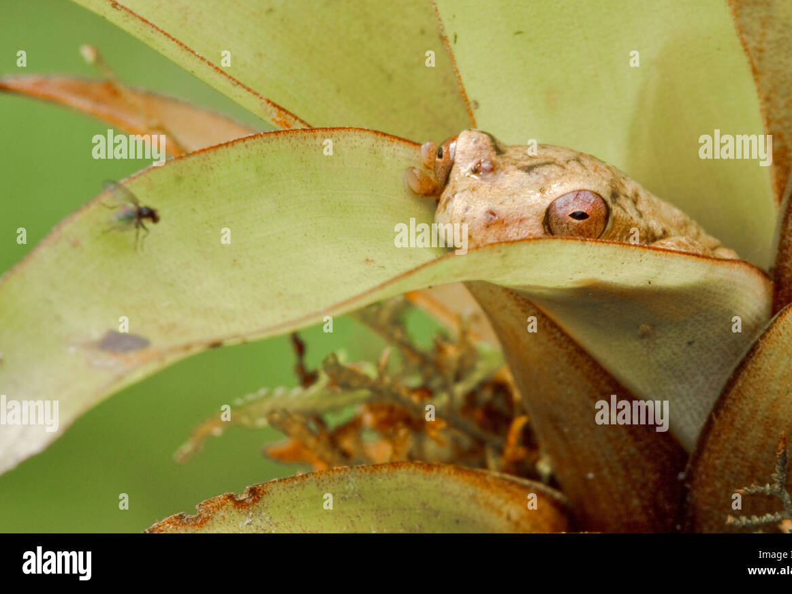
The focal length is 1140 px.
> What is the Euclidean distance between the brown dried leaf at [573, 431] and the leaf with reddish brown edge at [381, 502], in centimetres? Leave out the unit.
2
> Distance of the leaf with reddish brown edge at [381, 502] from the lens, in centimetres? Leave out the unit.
11
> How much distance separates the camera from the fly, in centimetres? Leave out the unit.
9
